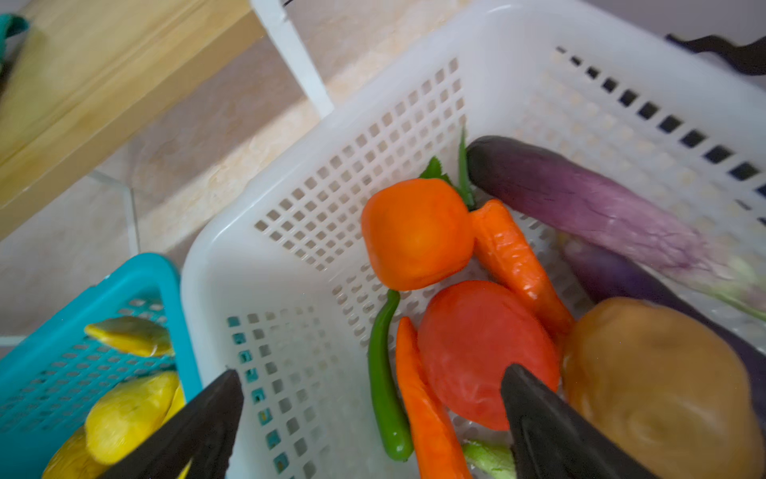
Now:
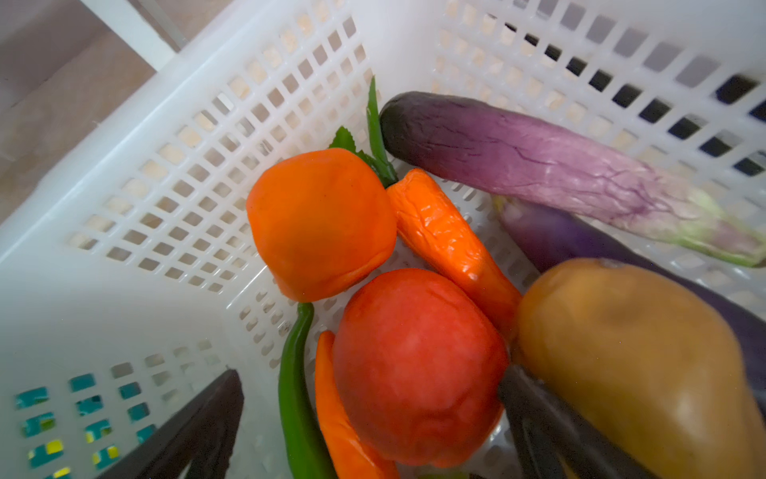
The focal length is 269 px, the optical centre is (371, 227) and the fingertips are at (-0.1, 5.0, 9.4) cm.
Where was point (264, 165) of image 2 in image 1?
[374, 183]
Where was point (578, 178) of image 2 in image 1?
[635, 232]
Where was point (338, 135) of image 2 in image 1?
[431, 163]
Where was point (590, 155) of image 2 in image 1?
[648, 216]
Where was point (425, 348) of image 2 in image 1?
[496, 344]
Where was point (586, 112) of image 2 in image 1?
[650, 179]
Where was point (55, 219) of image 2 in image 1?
[253, 210]
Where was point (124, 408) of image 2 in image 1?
[260, 344]
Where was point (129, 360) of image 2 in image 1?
[256, 312]
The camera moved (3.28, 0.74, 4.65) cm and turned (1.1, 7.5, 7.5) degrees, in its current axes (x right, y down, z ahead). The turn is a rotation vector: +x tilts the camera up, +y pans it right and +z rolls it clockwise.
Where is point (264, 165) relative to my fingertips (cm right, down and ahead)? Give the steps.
In image 1: (374, 183)
Lens distortion: small
With the camera's turn undone = (374, 183) rotated by (-1.1, -7.5, -7.5) degrees = (333, 190)
Shift in x = 333 - 264 = 69 px
Pixels from centre = 333 - 371 = -38 px
Depth = (focal length × move right - pixels from centre × move ahead) / shift = (269 × 3.28 - (-38) × 4.65) / 69 = (882.32 - (-176.7)) / 69 = 1059.02 / 69 = 15.3 cm
Right of the camera ≈ -6.1 cm
Down from the camera ≈ -3.3 cm
From the fingertips = (right, down, depth) - fingertips = (-6.1, -3.3, 15.3) - (-0.1, 5.0, 9.4) = (-6.0, -8.3, 5.9) cm
Is that point where the fingertips would close? no
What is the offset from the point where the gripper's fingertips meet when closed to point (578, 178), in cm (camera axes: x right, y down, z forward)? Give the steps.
In image 1: (635, 232)
Lens distortion: small, but non-square pixels can throw off triangulation
Depth by eye ≈ 10.7 cm
Right of the camera ≈ 8.3 cm
Down from the camera ≈ -1.8 cm
From the fingertips = (right, down, depth) - fingertips = (8.3, -1.8, 10.7) - (-0.1, 5.0, 9.4) = (8.4, -6.8, 1.3) cm
Is that point where the fingertips would close? no
